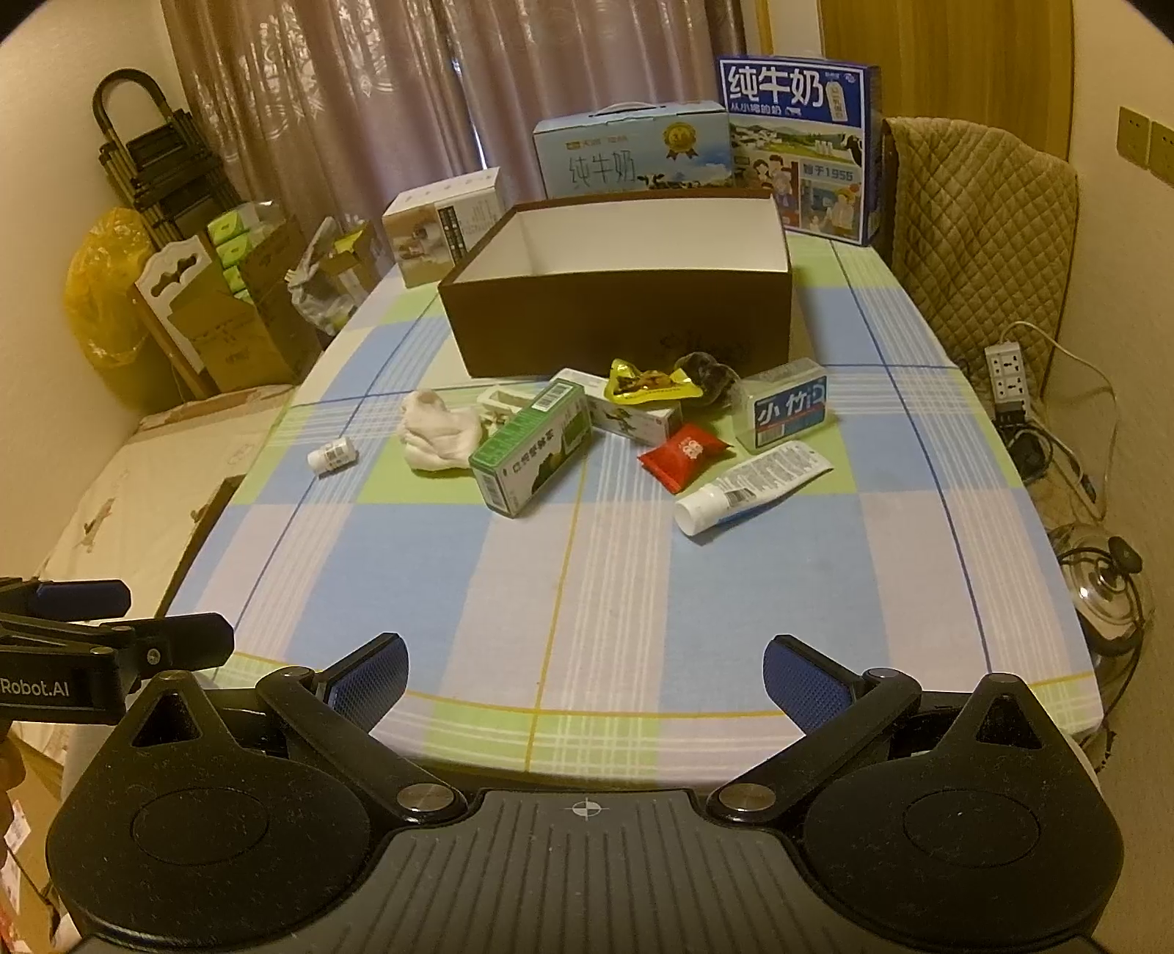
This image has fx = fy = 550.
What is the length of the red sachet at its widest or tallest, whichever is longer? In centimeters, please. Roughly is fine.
6 cm
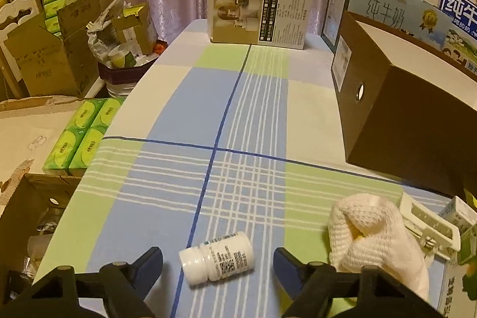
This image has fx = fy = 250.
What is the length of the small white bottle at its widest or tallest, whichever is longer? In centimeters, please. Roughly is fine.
5 cm
